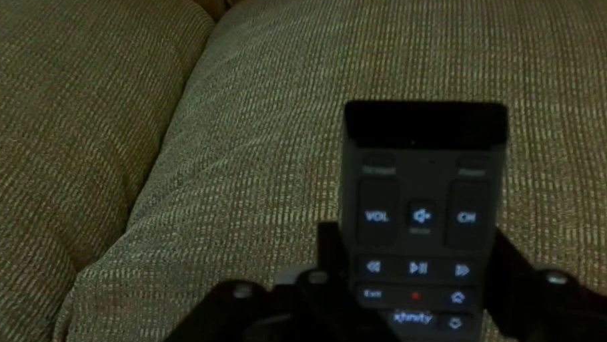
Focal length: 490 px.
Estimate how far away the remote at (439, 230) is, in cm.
14.2
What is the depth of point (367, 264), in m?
0.15
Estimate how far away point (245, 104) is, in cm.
35.0
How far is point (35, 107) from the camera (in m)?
0.34
